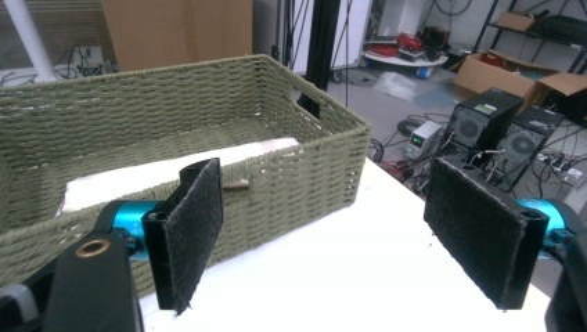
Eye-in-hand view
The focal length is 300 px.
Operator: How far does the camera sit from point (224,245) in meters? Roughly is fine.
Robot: It's roughly 0.31 m from the lens.
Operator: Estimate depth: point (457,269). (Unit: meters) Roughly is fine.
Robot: Its depth is about 0.34 m.
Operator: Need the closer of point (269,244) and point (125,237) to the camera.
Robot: Point (125,237) is in front.
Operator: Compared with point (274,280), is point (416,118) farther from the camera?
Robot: Yep.
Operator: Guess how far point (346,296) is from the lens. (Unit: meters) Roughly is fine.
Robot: Somewhere near 0.30 m.
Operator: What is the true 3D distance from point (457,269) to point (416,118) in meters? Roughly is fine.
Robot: It comes to 1.90 m.
